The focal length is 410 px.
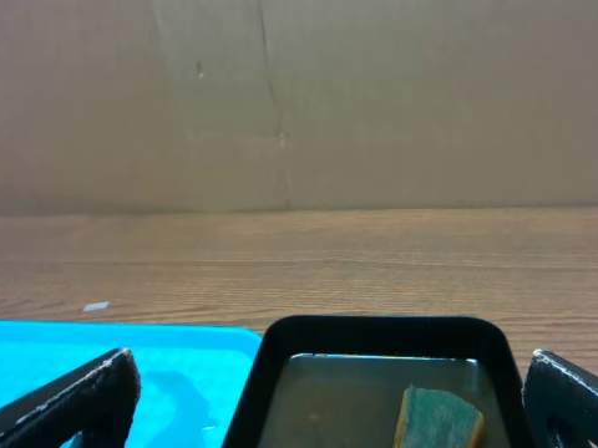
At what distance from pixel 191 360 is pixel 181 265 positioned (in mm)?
192

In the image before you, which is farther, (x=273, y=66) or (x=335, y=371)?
(x=273, y=66)

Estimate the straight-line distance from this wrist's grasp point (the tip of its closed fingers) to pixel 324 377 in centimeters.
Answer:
25.0

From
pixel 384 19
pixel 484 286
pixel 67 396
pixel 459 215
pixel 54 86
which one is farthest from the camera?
pixel 54 86

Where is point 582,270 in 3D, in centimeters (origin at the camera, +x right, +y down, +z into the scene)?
(30.9, 5.1, 41.6)

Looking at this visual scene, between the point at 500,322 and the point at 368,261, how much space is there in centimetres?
16.9

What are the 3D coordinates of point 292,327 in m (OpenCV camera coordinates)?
(-0.005, 0.088, 0.344)

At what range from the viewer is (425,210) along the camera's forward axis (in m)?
0.596

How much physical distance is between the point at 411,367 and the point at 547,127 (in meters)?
0.401

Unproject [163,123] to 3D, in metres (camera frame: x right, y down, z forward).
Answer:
(-0.207, -0.155, 0.639)

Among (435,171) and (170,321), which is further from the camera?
(435,171)

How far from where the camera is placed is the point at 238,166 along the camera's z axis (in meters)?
0.648

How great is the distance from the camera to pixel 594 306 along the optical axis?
363 mm

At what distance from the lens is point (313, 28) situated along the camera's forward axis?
1.730ft

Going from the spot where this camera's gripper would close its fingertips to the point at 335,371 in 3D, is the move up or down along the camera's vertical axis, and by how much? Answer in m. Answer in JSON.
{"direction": "down", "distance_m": 0.087}

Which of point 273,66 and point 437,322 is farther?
point 273,66

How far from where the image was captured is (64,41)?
24.04 inches

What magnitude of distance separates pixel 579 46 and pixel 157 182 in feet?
2.107

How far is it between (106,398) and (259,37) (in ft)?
1.784

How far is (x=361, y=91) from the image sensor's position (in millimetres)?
553

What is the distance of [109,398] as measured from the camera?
0.284ft

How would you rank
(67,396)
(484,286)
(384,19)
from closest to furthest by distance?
(67,396), (484,286), (384,19)

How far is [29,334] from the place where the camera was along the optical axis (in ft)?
1.403

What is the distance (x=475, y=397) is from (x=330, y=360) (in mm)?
117

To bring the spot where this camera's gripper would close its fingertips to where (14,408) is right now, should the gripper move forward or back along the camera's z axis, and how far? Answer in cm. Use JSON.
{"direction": "back", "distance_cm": 2.7}

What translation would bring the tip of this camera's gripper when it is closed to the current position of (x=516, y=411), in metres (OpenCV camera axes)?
(0.134, 0.087, 0.156)

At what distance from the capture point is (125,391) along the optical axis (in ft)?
0.305
